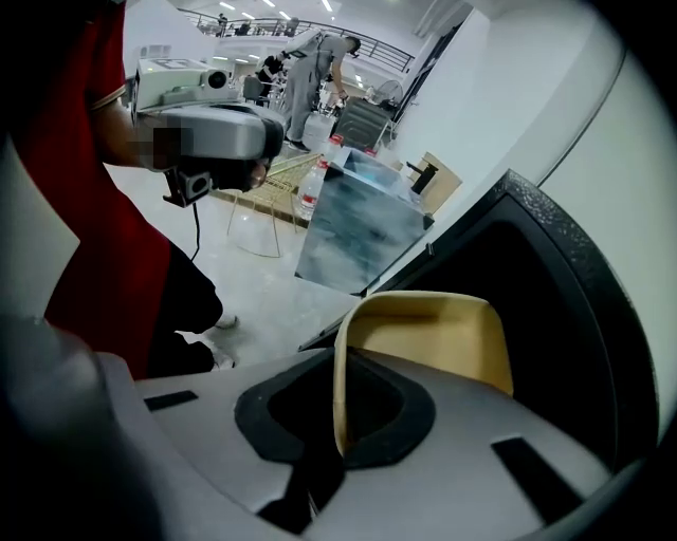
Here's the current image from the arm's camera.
Is it pixel (256, 207) or pixel (286, 355) that's farther from the camera? Reply in plain English.
Answer: My answer is pixel (256, 207).
Estimate, in the real 3D scene, the distance from pixel (256, 207) to pixel (286, 355). Reply in plain English.
Answer: Somewhere around 49.0 inches.
Work out how far pixel (461, 231) is from the camera's viewpoint. Reply in plain English.
Answer: That's 5.0 inches.
